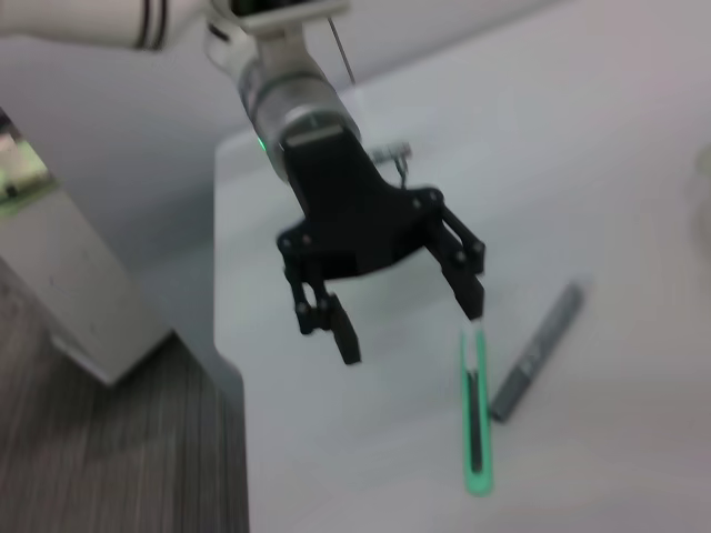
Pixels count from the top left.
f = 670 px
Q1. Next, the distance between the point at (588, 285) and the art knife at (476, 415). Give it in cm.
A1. They're about 12.1 centimetres apart.

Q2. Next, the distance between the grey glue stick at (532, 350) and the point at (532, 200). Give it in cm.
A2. They're about 15.3 centimetres apart.

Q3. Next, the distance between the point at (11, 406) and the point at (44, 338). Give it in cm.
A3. They're about 24.2 centimetres apart.

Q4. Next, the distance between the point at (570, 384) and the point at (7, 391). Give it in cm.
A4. They're about 182.8 centimetres apart.

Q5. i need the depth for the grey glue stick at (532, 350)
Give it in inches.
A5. I'd estimate 16.7 inches.

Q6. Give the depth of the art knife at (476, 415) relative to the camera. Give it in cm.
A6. Depth: 40.3 centimetres.

